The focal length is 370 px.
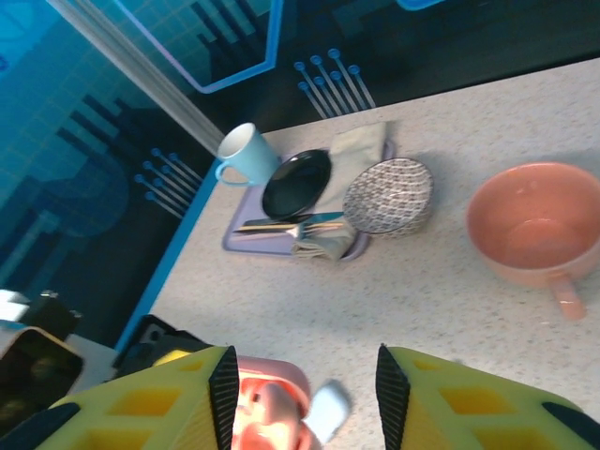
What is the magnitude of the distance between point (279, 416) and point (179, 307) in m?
0.600

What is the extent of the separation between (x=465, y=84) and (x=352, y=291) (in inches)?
14.68

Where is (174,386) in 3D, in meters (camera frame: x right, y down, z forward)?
(-0.024, 0.030, 0.069)

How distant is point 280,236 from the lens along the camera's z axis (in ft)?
2.017

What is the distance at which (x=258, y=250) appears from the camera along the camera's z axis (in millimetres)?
632

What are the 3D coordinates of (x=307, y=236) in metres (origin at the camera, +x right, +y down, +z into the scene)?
(0.010, 0.012, 0.554)

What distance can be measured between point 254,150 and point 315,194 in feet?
0.487

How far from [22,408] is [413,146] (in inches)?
21.42

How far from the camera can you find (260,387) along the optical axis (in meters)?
0.136

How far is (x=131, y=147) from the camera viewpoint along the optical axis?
0.784 meters

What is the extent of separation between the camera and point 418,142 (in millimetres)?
564

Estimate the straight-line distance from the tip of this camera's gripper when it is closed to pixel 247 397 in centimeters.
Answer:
6.1

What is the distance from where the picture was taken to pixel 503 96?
0.519 m

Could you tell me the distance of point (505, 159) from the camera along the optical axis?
463 millimetres

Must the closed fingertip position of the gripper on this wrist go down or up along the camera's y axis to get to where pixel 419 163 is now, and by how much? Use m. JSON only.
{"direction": "up", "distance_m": 0.116}

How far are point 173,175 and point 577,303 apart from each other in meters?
0.794

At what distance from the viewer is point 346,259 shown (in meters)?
0.505

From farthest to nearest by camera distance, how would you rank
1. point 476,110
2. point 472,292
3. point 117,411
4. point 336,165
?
point 336,165 > point 476,110 > point 472,292 > point 117,411

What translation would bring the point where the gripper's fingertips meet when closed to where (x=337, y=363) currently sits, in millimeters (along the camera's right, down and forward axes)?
(43, 128, 351)

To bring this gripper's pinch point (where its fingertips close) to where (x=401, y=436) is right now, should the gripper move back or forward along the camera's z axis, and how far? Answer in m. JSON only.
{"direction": "back", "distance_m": 0.021}

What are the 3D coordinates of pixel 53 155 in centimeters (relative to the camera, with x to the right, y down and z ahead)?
(-45.7, -13.6, 67.1)

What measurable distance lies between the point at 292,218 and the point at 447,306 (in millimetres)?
288

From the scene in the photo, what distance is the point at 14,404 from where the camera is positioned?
0.153 m

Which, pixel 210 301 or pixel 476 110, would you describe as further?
pixel 210 301

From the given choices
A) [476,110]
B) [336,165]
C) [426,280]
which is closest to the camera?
[426,280]

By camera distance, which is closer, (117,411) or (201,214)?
(117,411)
